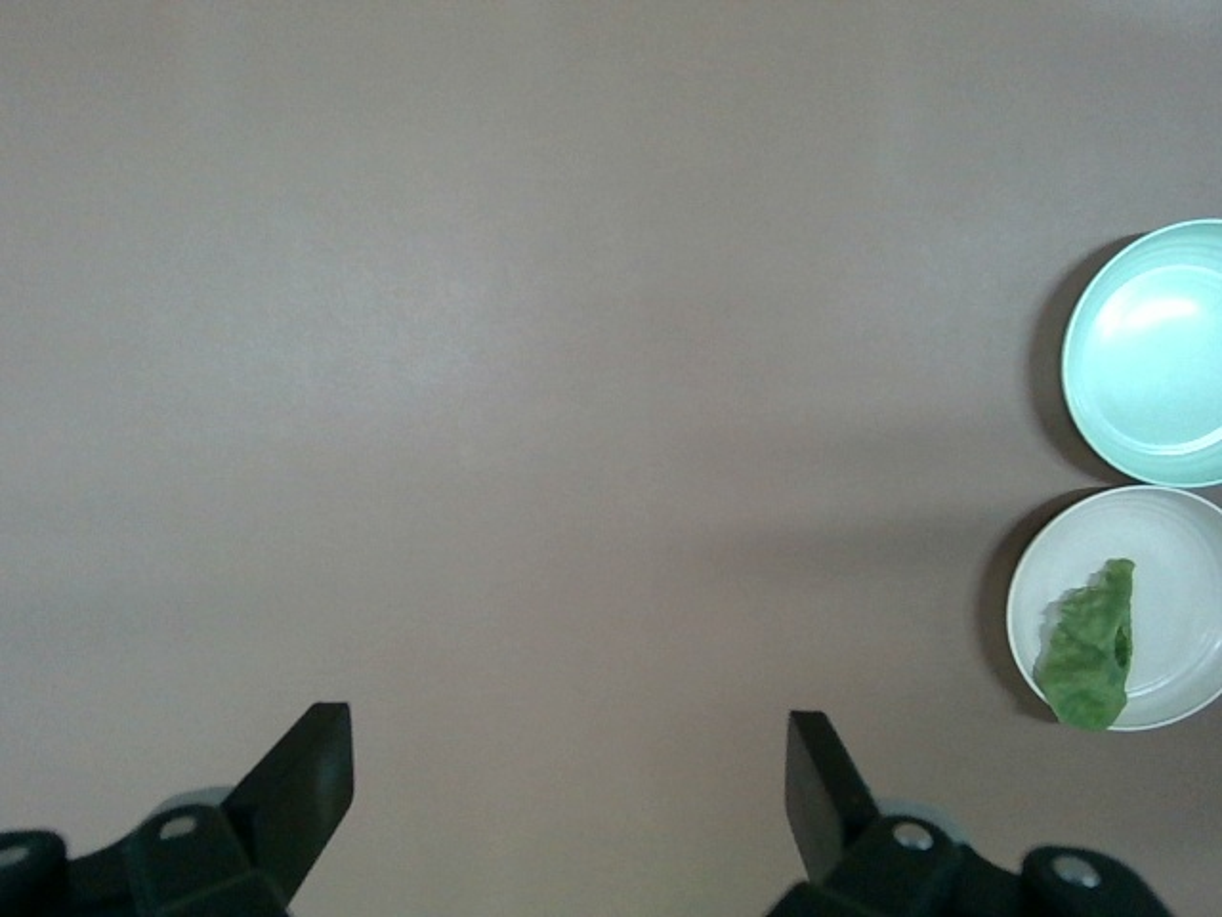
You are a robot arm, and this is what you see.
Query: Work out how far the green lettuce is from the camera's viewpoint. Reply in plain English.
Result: 566 millimeters, roughly.
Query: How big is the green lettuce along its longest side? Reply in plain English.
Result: 120 millimeters end to end.
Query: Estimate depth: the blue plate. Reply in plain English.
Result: Looks like 564 millimeters.
